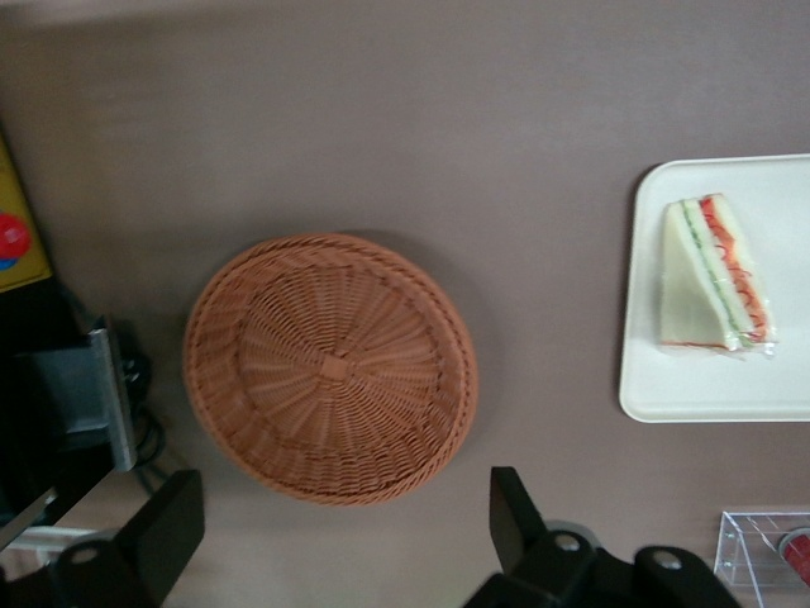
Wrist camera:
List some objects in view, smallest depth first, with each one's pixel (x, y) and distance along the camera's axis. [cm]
wrapped sandwich: [713, 294], 40.7 cm
white rectangular tray: [768, 195], 44.7 cm
yellow box: [33, 265], 49.3 cm
brown wicker basket: [330, 369], 51.8 cm
clear plastic box: [748, 560], 57.2 cm

